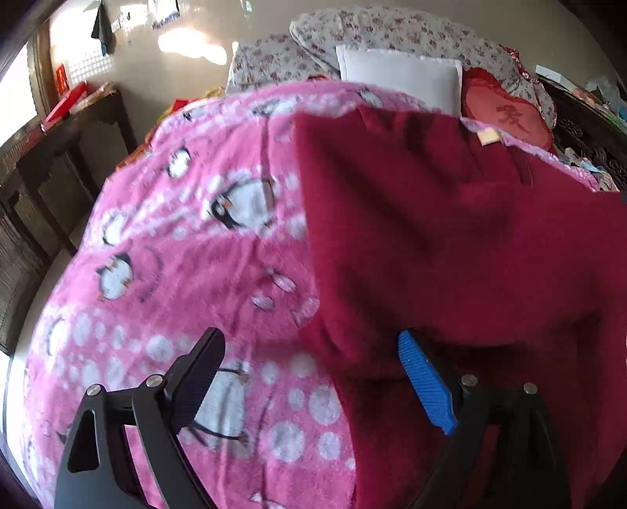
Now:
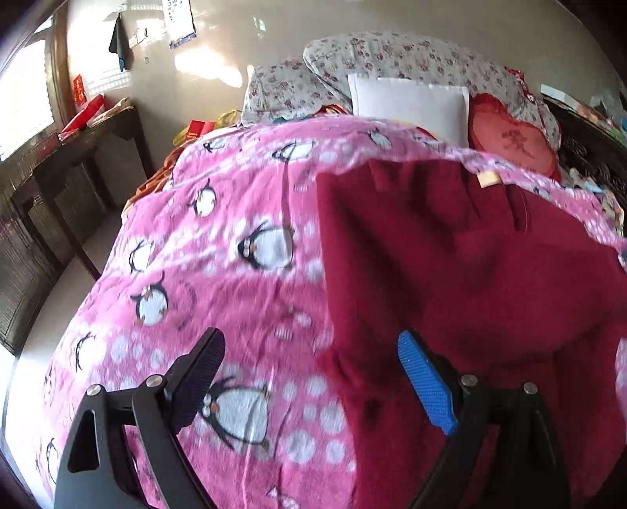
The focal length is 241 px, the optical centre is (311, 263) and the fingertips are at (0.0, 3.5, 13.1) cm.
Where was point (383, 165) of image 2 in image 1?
[375, 112]
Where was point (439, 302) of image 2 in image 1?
[444, 261]
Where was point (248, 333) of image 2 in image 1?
[220, 302]
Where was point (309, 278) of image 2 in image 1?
[292, 235]
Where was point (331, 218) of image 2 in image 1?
[317, 163]
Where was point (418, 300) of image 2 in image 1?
[419, 257]
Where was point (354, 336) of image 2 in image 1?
[347, 311]
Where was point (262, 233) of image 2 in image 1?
[238, 189]
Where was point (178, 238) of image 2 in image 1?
[150, 205]
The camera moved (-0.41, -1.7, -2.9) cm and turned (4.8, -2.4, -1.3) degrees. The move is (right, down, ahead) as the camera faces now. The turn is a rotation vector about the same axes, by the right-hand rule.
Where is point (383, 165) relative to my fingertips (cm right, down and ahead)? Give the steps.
In image 1: (375, 112)
Lens distortion: too large to triangulate
Depth ≈ 19.4 cm
Right of the camera ≈ 6.3 cm
Down from the camera ≈ -8.7 cm
From the fingertips = (right, down, depth) - fingertips = (6.3, -8.7, 19.4) - (0.0, 3.5, 13.1) = (6.3, -12.2, 6.3) cm
Between the fingers? no
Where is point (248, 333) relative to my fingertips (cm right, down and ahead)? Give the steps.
In image 1: (220, 302)
Lens distortion: too large to triangulate
Depth ≈ 16.2 cm
Right of the camera ≈ -4.5 cm
Down from the camera ≈ 5.0 cm
From the fingertips = (right, down, depth) - fingertips = (-4.5, 5.0, 16.2) - (0.0, 3.5, 13.1) = (-4.5, 1.5, 3.1) cm
Between the fingers? no
